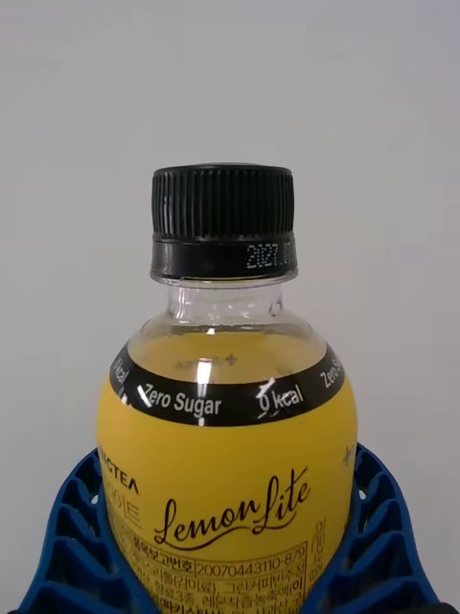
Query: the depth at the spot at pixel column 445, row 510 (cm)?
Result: 24.8 cm or so.
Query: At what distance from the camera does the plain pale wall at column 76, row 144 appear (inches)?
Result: That's 10.5 in.
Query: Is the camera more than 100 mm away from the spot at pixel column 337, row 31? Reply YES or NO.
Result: YES
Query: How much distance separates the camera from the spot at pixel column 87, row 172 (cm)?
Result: Looks like 26.9 cm.
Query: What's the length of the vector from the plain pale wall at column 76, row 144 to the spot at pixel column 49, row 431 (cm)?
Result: Somewhere around 22.7 cm.
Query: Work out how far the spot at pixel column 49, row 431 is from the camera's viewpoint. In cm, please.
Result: Somewhere near 30.9 cm.
